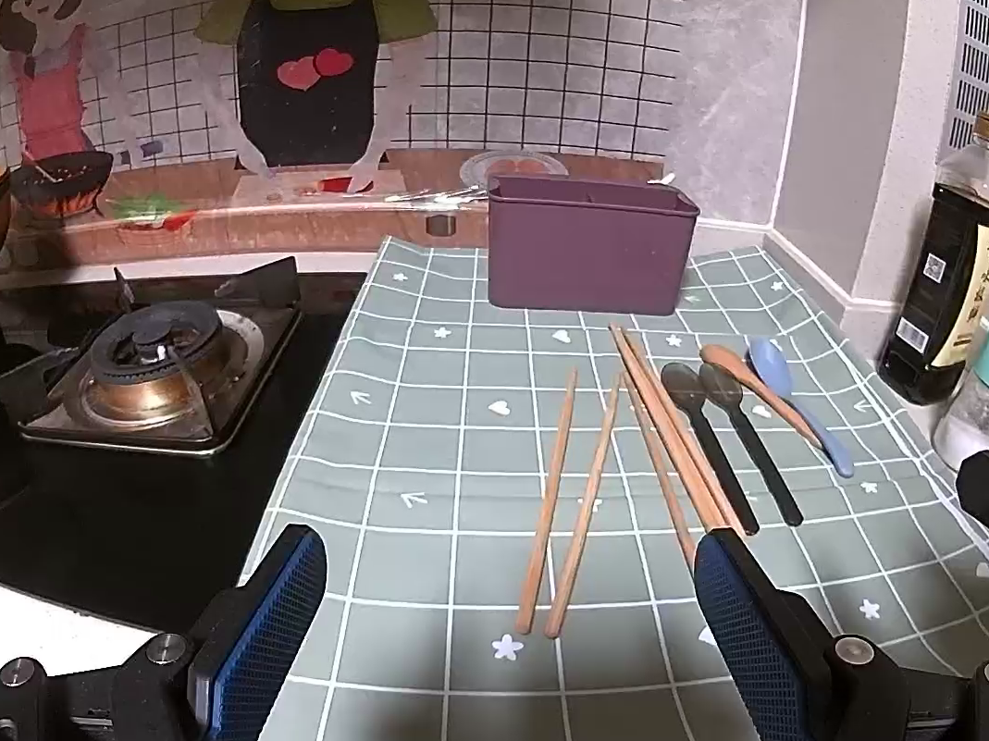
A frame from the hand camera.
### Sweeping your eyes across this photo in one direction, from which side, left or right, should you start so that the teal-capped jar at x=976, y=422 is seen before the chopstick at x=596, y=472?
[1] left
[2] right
2

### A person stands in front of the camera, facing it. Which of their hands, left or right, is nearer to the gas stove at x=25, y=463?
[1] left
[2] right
2

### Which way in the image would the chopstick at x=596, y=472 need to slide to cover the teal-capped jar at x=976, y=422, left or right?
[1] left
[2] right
2

